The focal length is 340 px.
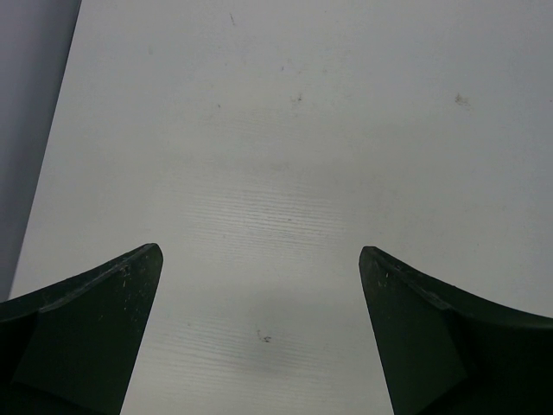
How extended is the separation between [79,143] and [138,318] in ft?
1.113

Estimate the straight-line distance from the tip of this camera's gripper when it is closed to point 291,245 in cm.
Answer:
22.5

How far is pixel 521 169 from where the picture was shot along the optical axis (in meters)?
0.384

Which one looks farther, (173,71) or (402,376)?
(173,71)

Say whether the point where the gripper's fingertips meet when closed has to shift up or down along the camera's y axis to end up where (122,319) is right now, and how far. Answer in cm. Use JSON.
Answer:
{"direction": "down", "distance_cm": 1.9}

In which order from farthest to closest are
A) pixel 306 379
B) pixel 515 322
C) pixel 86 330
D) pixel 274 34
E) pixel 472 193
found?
pixel 274 34
pixel 472 193
pixel 306 379
pixel 86 330
pixel 515 322

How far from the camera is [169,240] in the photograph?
37.3 centimetres

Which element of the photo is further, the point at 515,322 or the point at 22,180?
the point at 22,180

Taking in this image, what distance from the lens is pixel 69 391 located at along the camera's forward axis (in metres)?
0.084

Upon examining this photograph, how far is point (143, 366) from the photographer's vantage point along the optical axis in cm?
35.4

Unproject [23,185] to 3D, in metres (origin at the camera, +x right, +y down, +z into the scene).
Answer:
(-0.292, -0.032, 0.390)

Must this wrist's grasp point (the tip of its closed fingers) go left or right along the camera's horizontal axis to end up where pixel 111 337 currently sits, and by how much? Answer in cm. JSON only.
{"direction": "left", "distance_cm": 4.5}

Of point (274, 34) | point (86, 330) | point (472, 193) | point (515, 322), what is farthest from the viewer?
point (274, 34)

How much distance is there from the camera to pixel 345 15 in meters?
0.415

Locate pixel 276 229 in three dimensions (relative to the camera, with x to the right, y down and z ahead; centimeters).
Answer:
(0.3, 1.8, 37.5)

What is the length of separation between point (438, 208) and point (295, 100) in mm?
206

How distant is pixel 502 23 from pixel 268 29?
28.9 centimetres

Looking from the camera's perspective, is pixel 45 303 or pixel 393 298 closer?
pixel 45 303

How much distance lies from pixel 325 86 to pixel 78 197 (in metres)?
0.314

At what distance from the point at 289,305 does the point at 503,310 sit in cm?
29.8

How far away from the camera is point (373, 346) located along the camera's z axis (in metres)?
0.356

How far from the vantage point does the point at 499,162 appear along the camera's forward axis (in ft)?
1.264

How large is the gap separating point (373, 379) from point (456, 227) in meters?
0.188

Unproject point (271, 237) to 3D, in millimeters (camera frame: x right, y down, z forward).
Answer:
(-2, 27, 374)

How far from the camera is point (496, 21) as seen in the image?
1.354 ft

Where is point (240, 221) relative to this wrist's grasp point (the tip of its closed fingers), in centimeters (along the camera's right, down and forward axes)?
(-3.1, -0.7, 22.7)

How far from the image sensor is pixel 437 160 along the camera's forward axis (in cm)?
38.6
